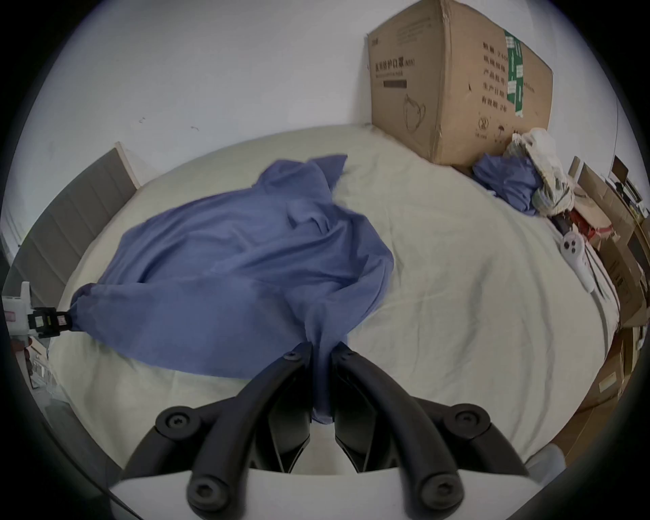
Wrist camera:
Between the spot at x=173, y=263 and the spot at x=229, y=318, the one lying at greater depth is the spot at x=173, y=263.
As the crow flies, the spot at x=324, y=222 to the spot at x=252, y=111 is 35.7 inches.
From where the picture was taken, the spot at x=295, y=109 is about 29.5 inches away.
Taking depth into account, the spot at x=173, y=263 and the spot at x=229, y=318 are 6.3 inches apart.
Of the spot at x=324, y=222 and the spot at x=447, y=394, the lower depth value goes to the spot at x=447, y=394.
